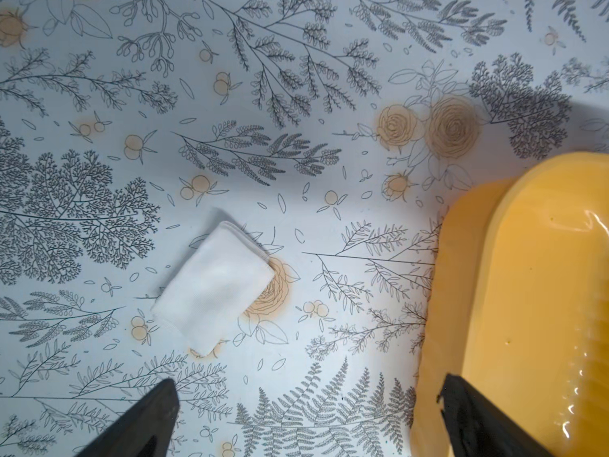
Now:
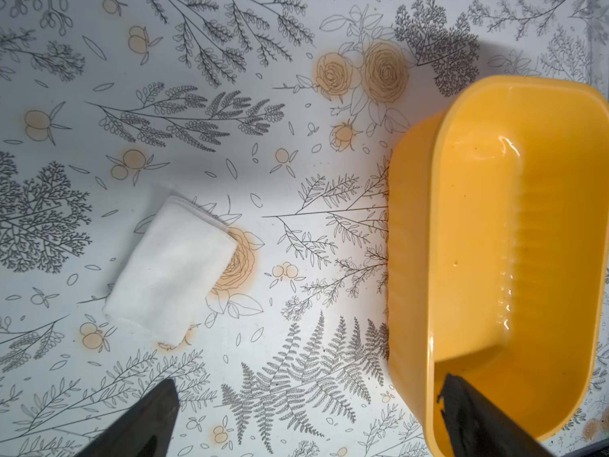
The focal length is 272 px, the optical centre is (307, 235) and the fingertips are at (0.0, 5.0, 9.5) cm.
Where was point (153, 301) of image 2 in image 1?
[192, 310]
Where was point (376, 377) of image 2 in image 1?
[395, 443]
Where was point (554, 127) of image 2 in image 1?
out of view
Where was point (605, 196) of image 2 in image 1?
out of view
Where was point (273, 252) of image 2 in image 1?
[307, 288]
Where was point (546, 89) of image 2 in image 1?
out of view
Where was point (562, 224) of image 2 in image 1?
out of view
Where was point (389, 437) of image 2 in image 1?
out of view
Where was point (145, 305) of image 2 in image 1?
[185, 312]
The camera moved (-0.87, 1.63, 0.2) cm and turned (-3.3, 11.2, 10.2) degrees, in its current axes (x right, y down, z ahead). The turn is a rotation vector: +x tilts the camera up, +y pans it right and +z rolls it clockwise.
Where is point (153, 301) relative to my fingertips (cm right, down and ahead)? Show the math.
Match in image 1: (192, 310)
Lens distortion: small
Corrected for the turn = (192, 310) rotated by (3.3, -11.2, -10.2) degrees = (142, 326)
Shift in y = 326 - 301 = 25 px
Pixels from centre = 326 - 235 = 91 px
Depth = (focal length * move down - pixels from centre * move ahead) / shift = (272 * 1.63 - 91 * 0.2) / 25 = (443.36 - 18.2) / 25 = 425.16 / 25 = 17.0 cm
Right of the camera ~ -9.7 cm
Down from the camera ~ 3.9 cm
Offset = (right, down, depth) - fingertips = (-9.7, 3.9, 17.0) - (0.0, 5.0, 9.5) = (-9.7, -1.1, 7.5) cm
Would closing now pinch that exact spot? no
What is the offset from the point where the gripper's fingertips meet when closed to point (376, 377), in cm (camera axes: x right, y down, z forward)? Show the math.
Match in image 1: (395, 443)
Lens distortion: small, but non-square pixels can throw off triangulation
Estimated depth ~ 23.7 cm
Right of the camera ~ 6.0 cm
Down from the camera ~ 11.6 cm
Offset = (right, down, depth) - fingertips = (6.0, 11.6, 23.7) - (0.0, 5.0, 9.5) = (6.0, 6.6, 14.2) cm
Would closing now pinch that exact spot? no
